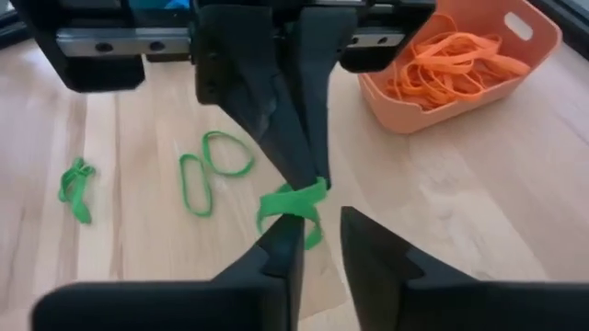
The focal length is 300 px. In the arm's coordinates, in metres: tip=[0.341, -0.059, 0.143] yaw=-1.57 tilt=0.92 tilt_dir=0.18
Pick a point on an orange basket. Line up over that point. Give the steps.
Orange basket: pixel (483, 17)
Where the gripper would land: (352, 285)
Offset right in the image: about 0.150 m
Offset up in the image: about 0.232 m
Image right, in the arm's axes = (cos(yaw), sin(yaw)) = (cos(-1.57), sin(-1.57)) = (0.001, -1.000)
Image up, in the arm's axes = (-sin(yaw), cos(yaw)) = (1.000, 0.001)
Move = offset right * image right + offset up * image up = 0.150 * (0.001, -1.000) + 0.232 * (1.000, 0.001) = (0.232, -0.150) m
Target = tip + move = (0.341, -0.059) + (0.232, -0.150) = (0.573, -0.209) m
Distance to move = sqrt(0.232^2 + (-0.150)^2) = 0.276 m
Lined up before moving (within 0.02 m)? 0.276 >= 0.02, so no
